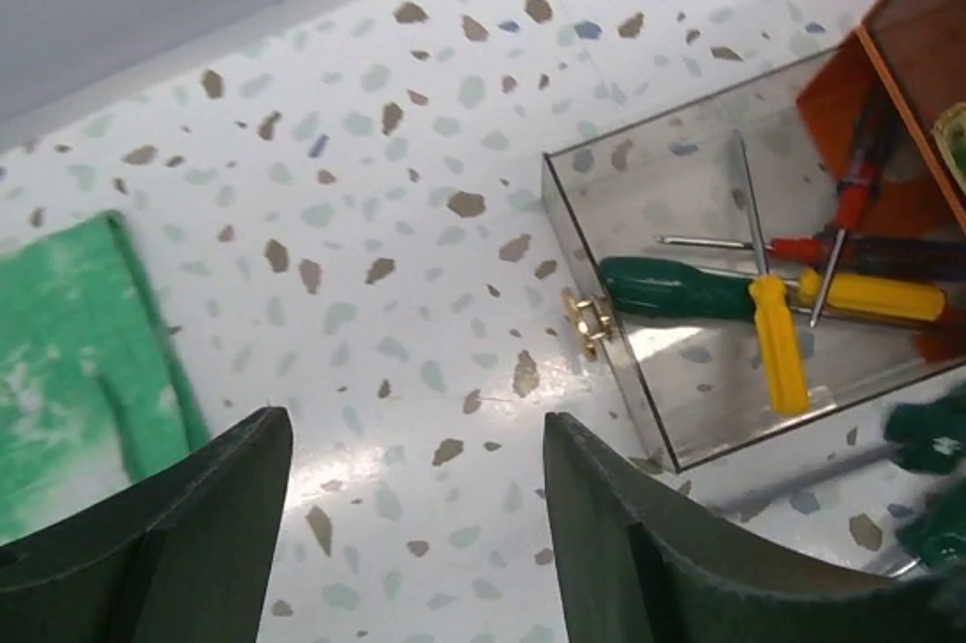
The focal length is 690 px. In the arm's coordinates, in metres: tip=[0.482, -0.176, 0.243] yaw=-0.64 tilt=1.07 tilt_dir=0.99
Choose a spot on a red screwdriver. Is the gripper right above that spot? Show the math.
Red screwdriver: at (852, 199)
Where the gripper would land: (475, 450)
Error right in the picture ~ 0.195 m
Error up in the picture ~ 0.124 m
Picture right, in the arm's axes = (cos(yaw), sin(yaw)) = (cos(-0.64), sin(-0.64)) = (0.802, -0.597)
Picture up, in the arm's axes = (-sin(yaw), cos(yaw)) = (0.597, 0.802)
Move = error right * picture right + error up * picture up = 0.195 * (0.802, -0.597) + 0.124 * (0.597, 0.802) = (0.230, -0.017) m
Target = tip + move = (0.482, -0.176) + (0.230, -0.017) = (0.712, -0.193) m
Distance to move = sqrt(0.230**2 + (-0.017)**2) = 0.231 m
Lined up (within 0.02 m)? 0.231 >= 0.02, so no
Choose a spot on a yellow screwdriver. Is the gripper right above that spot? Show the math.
Yellow screwdriver: at (778, 349)
Where the gripper would land: (475, 450)
Error right in the picture ~ 0.144 m
Error up in the picture ~ 0.045 m
Picture right, in the arm's axes = (cos(yaw), sin(yaw)) = (cos(-0.64), sin(-0.64)) = (0.802, -0.597)
Picture up, in the arm's axes = (-sin(yaw), cos(yaw)) = (0.597, 0.802)
Move = error right * picture right + error up * picture up = 0.144 * (0.802, -0.597) + 0.045 * (0.597, 0.802) = (0.142, -0.050) m
Target = tip + move = (0.482, -0.176) + (0.142, -0.050) = (0.624, -0.226) m
Distance to move = sqrt(0.142**2 + (-0.050)**2) = 0.151 m
Lined up (within 0.02 m)? 0.151 >= 0.02, so no
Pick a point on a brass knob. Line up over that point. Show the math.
Brass knob: at (587, 319)
Where the gripper would land: (475, 450)
Error right in the picture ~ 0.058 m
Error up in the picture ~ 0.063 m
Picture right, in the arm's axes = (cos(yaw), sin(yaw)) = (cos(-0.64), sin(-0.64)) = (0.802, -0.597)
Picture up, in the arm's axes = (-sin(yaw), cos(yaw)) = (0.597, 0.802)
Move = error right * picture right + error up * picture up = 0.058 * (0.802, -0.597) + 0.063 * (0.597, 0.802) = (0.084, 0.016) m
Target = tip + move = (0.482, -0.176) + (0.084, 0.016) = (0.566, -0.160) m
Distance to move = sqrt(0.084**2 + 0.016**2) = 0.086 m
Lined up to begin with (within 0.02 m)? 0.086 >= 0.02, so no
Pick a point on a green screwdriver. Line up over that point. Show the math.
Green screwdriver: at (672, 289)
Where the gripper would land: (475, 450)
Error right in the picture ~ 0.101 m
Error up in the picture ~ 0.079 m
Picture right, in the arm's axes = (cos(yaw), sin(yaw)) = (cos(-0.64), sin(-0.64)) = (0.802, -0.597)
Picture up, in the arm's axes = (-sin(yaw), cos(yaw)) = (0.597, 0.802)
Move = error right * picture right + error up * picture up = 0.101 * (0.802, -0.597) + 0.079 * (0.597, 0.802) = (0.128, 0.003) m
Target = tip + move = (0.482, -0.176) + (0.128, 0.003) = (0.610, -0.173) m
Distance to move = sqrt(0.128**2 + 0.003**2) = 0.128 m
Lined up to begin with (within 0.02 m)? 0.128 >= 0.02, so no
